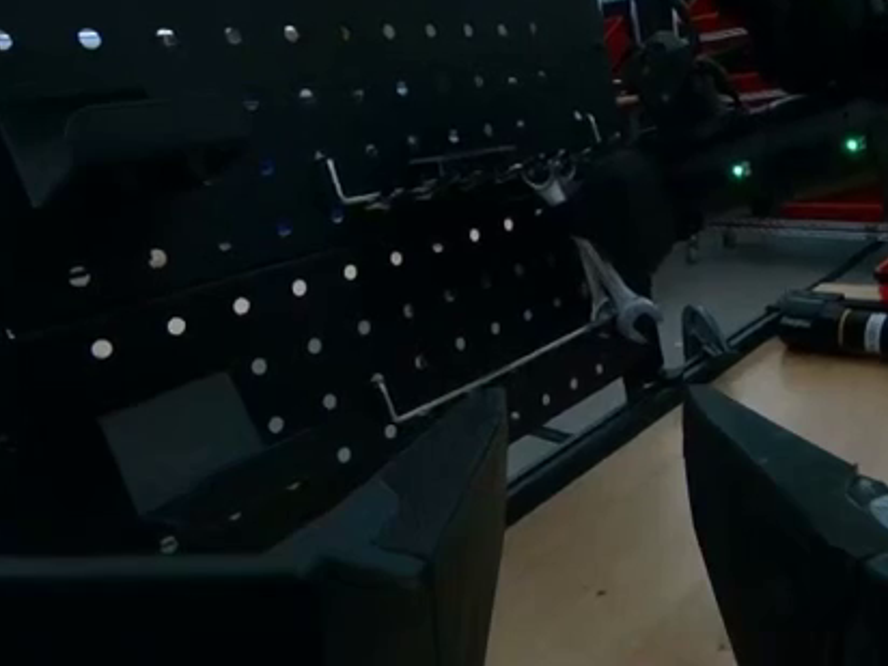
### how much further does the gripper need to advance to be level with the black perforated peg board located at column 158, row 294
Round it. Reply in plain English.
That'd be 0.20m.

### How far should you strafe to line up with the black perforated peg board? Round it. Reply in plain English.
Should be 0.18m to the left.

